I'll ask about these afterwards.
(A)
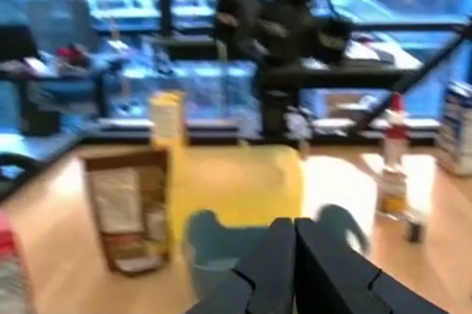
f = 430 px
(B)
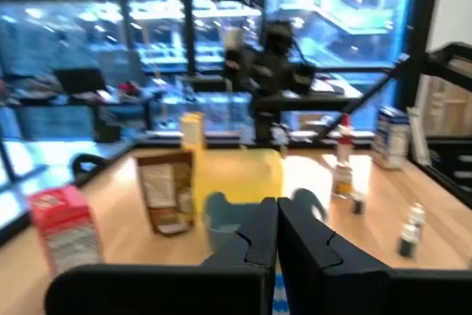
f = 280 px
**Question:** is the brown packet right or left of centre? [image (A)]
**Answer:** Left

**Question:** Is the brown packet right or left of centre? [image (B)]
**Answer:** Left

